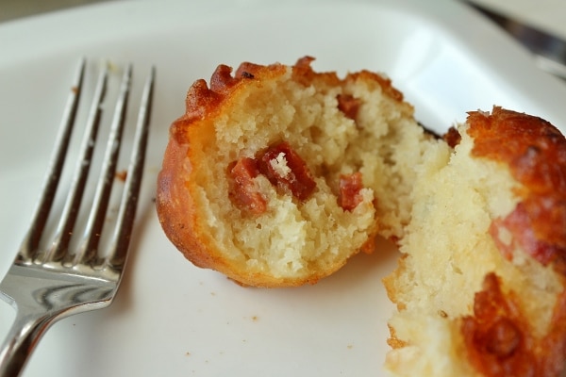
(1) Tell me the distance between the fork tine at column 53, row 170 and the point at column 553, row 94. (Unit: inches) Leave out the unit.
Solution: 4.2
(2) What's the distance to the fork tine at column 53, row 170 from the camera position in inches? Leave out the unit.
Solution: 7.3
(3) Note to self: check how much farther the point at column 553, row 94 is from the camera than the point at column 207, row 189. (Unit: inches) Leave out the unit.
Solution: 1.4
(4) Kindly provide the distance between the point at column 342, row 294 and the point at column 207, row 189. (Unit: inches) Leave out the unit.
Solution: 1.4
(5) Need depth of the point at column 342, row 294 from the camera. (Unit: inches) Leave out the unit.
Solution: 6.8
